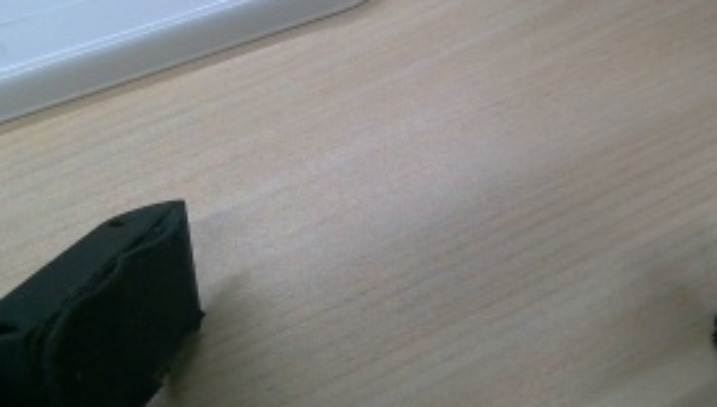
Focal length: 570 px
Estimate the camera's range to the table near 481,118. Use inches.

4.6 in

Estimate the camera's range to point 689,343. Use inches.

3.7 in

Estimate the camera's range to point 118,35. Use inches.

4.8 in

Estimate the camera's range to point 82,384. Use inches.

2.6 in

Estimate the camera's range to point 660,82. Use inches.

4.6 in

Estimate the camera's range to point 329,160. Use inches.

4.5 in

